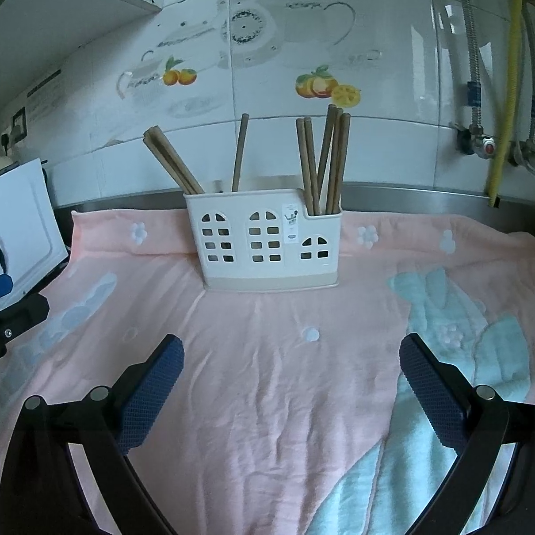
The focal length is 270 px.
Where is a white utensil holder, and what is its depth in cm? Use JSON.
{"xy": [259, 240], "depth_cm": 33.6}
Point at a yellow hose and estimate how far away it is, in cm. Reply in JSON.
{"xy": [500, 150], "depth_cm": 33.7}
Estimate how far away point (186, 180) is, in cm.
29.8
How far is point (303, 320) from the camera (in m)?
0.323
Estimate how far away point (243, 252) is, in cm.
34.5
